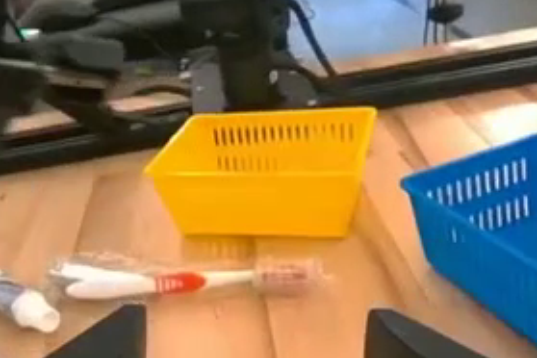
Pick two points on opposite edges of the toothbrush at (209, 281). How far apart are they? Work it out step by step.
Real span ≈ 16.8 cm
Edge pixels: (54, 280), (308, 282)
Span in pixels = √((308 − 54)² + (282 − 280)²) = 254 px
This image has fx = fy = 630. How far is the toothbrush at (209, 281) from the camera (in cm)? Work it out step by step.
Depth = focal length × real span ÷ span in pixels = 630 × 16.8 ÷ 254 = 41.7 cm
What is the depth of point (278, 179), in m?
0.411
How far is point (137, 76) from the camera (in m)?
0.864
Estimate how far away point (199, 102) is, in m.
0.662
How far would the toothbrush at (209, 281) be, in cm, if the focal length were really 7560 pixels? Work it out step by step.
Depth = focal length × real span ÷ span in pixels = 7560 × 16.8 ÷ 254 = 500.0 cm
